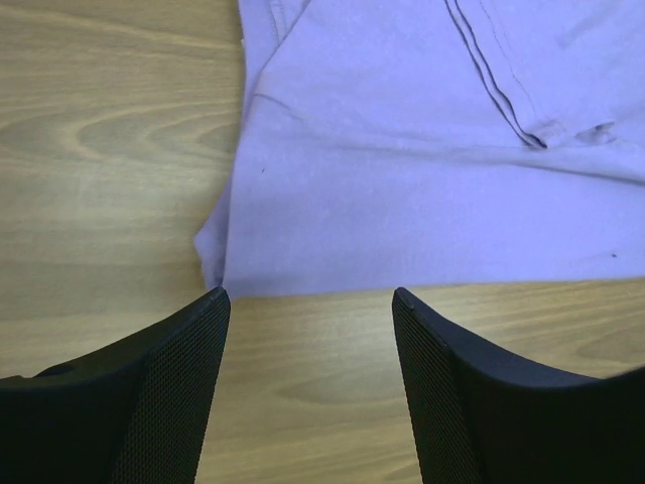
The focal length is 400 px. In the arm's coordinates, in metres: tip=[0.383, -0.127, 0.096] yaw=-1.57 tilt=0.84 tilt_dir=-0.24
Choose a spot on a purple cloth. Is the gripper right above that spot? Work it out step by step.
Purple cloth: at (395, 165)
Where the gripper would land: (279, 272)
Offset right in the picture ≈ 0.069 m
Offset up in the picture ≈ 0.061 m
Picture right, in the arm's axes = (cos(yaw), sin(yaw)) = (cos(-1.57), sin(-1.57)) = (0.001, -1.000)
Picture up, in the arm's axes = (-sin(yaw), cos(yaw)) = (1.000, 0.001)
Move = offset right × picture right + offset up × picture up = 0.069 × (0.001, -1.000) + 0.061 × (1.000, 0.001) = (0.061, -0.069) m
New position = tip + move = (0.383, -0.127) + (0.061, -0.069) = (0.444, -0.196) m
Distance to move = √(0.061² + (-0.069)²) = 0.092 m
Lined up (within 0.02 m)? 0.092 ≥ 0.02, so no
